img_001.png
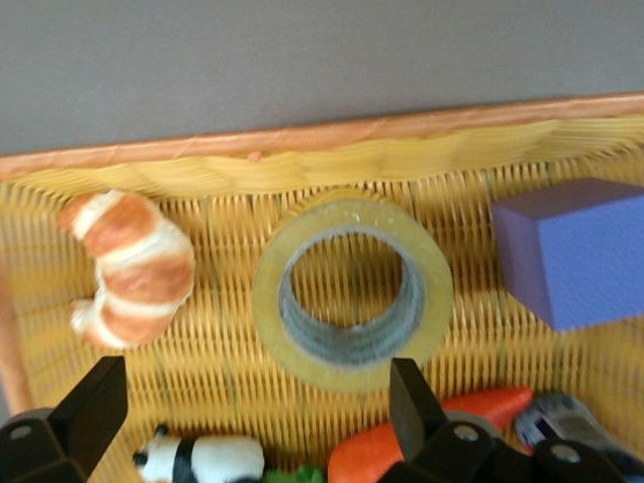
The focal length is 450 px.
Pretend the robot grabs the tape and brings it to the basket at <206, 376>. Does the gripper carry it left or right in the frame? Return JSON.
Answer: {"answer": "left"}
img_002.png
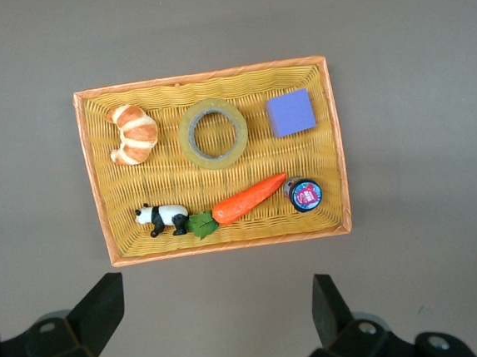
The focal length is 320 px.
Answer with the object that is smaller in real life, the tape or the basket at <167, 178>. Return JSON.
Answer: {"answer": "tape"}
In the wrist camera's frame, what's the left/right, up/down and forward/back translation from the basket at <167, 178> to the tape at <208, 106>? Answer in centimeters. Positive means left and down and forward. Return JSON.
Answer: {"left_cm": -7.7, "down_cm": -11.4, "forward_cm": -6.1}
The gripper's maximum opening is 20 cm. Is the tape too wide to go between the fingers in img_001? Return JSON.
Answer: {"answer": false}
